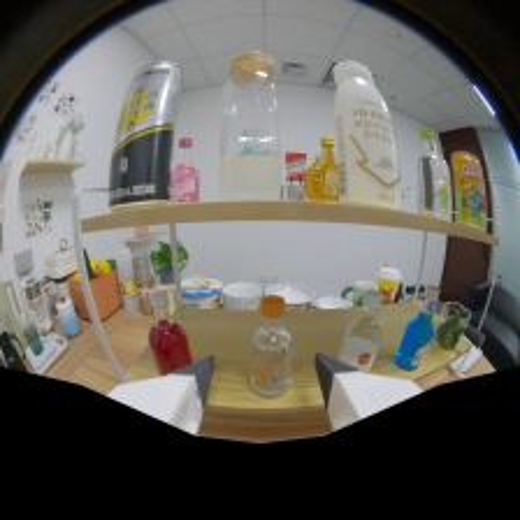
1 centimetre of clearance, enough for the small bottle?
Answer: no
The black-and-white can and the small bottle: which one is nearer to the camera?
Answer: The black-and-white can, it seems.
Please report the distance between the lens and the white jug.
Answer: Looks like 10.9 centimetres.
